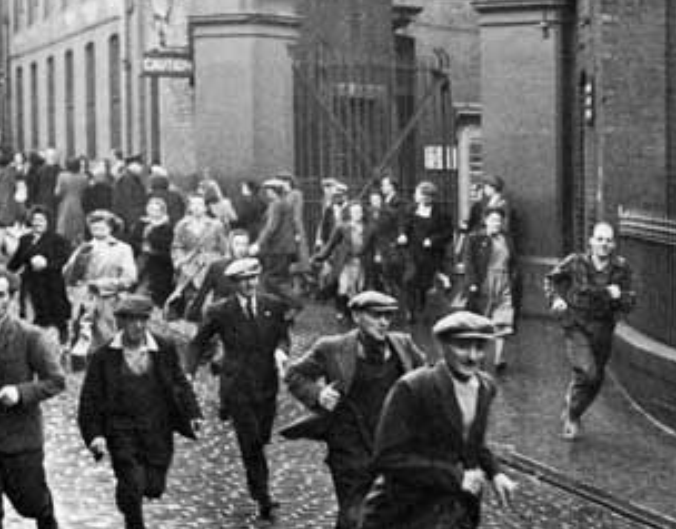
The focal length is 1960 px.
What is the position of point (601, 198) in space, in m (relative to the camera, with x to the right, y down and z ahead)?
(2.74, -0.68, 20.40)

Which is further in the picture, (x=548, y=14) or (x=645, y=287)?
(x=548, y=14)

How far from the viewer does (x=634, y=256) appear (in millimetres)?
18510

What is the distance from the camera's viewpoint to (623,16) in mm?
20267

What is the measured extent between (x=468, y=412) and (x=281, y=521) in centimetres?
444

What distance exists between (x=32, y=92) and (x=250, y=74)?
25393mm

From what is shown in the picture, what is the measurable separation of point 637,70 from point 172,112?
1407cm

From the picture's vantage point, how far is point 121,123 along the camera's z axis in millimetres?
40157

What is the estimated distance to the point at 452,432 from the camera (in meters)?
7.64

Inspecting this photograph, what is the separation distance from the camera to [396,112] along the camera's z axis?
2954 centimetres

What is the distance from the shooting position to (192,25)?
2831cm

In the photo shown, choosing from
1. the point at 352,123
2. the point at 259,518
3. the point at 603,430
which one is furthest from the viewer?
the point at 352,123

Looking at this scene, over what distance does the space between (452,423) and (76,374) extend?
1129 cm

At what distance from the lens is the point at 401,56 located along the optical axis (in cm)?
3521

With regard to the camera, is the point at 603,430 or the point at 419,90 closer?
the point at 603,430

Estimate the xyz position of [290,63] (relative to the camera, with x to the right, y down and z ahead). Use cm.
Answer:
(-69, -291, 2848)

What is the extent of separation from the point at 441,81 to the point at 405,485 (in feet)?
64.4

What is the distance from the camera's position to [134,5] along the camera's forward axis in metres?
38.2

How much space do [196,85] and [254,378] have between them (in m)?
16.7

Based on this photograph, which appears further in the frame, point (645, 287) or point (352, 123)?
point (352, 123)

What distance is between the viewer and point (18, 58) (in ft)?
179

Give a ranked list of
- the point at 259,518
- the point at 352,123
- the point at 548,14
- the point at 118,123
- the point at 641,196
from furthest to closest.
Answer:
the point at 118,123, the point at 352,123, the point at 548,14, the point at 641,196, the point at 259,518

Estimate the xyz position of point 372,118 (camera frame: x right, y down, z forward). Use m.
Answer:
(0.50, -2.13, 28.72)
